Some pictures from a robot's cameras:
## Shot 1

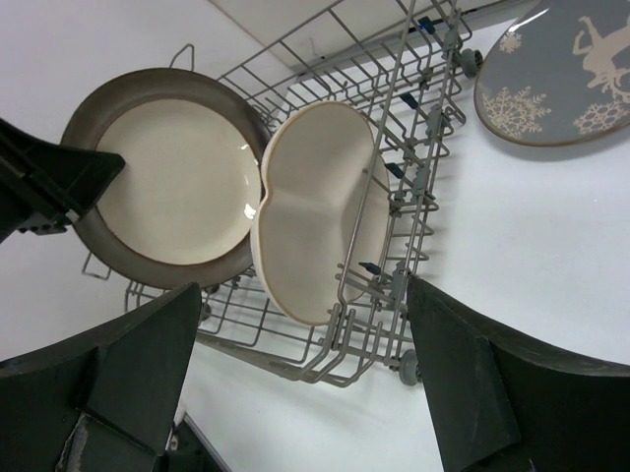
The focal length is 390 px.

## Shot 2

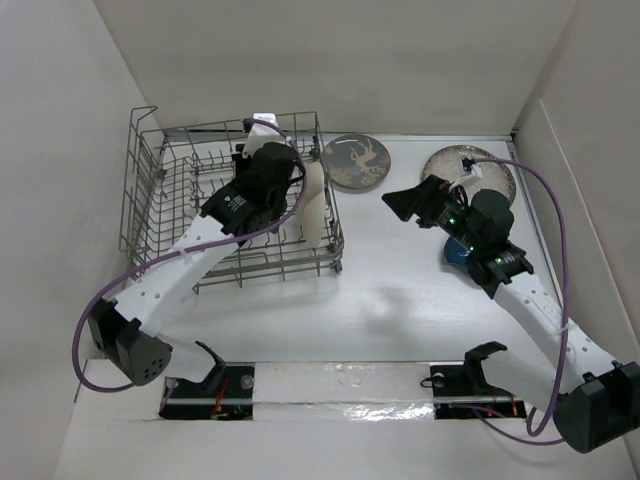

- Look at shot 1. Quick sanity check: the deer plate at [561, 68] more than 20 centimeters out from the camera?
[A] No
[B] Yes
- B
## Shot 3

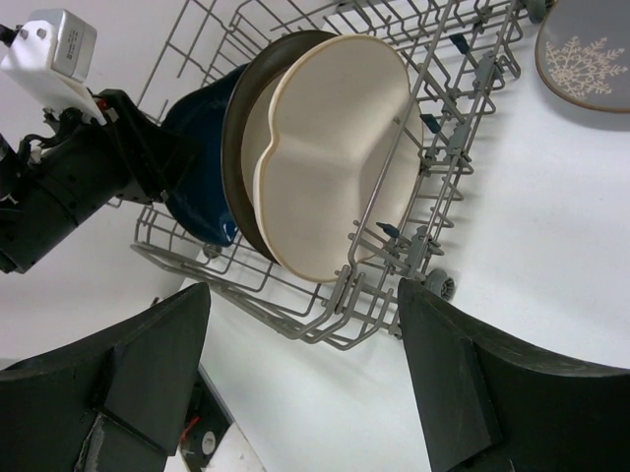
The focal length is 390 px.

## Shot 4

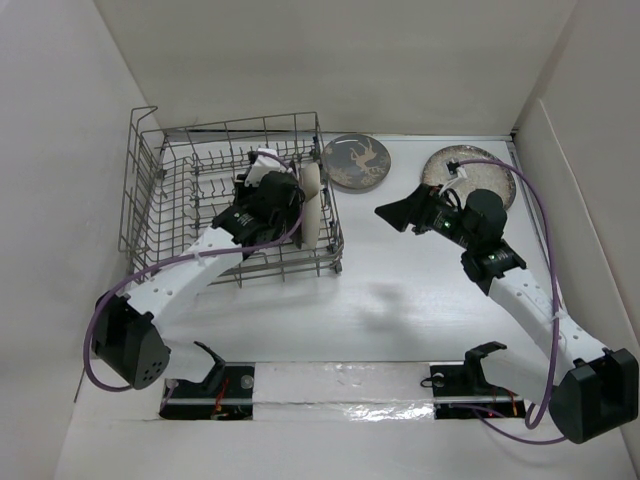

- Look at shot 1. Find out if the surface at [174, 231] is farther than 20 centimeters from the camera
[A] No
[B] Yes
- B
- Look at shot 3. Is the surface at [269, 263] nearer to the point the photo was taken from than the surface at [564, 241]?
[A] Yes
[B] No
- B
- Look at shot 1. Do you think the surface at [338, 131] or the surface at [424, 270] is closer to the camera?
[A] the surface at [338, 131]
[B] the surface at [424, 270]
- A
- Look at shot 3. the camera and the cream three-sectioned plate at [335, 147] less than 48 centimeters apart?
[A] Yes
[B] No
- A
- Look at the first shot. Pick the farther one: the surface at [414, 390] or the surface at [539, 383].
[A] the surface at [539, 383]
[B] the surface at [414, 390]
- B
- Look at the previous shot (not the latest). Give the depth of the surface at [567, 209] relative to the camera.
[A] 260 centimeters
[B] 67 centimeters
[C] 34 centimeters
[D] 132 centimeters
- C
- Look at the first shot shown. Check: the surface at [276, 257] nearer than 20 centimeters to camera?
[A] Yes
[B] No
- B
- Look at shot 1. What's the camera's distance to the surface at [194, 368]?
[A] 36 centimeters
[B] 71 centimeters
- B
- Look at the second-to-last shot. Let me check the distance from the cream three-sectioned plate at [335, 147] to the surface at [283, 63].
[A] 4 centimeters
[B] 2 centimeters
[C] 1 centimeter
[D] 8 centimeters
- D
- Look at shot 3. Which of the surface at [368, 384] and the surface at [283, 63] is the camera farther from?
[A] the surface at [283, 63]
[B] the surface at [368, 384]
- B
